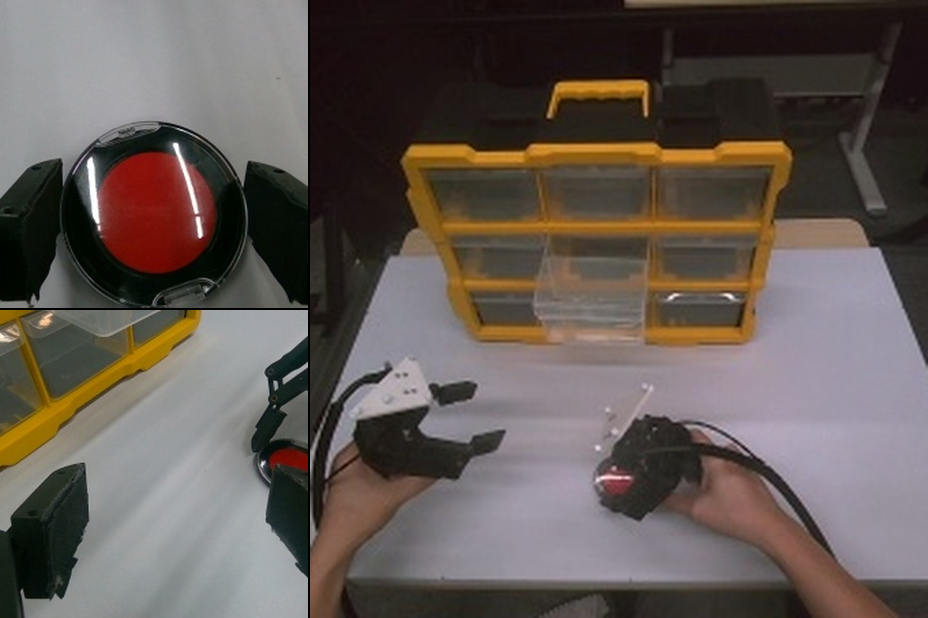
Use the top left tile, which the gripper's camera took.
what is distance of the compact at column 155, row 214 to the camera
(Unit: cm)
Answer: 9.9
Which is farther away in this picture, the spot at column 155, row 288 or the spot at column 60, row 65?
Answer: spot at column 60, row 65
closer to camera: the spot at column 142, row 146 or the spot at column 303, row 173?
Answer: spot at column 142, row 146
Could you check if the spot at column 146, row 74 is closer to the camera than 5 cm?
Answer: No.
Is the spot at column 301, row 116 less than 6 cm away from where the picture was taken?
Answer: No.
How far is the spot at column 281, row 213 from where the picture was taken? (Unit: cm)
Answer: 7.8
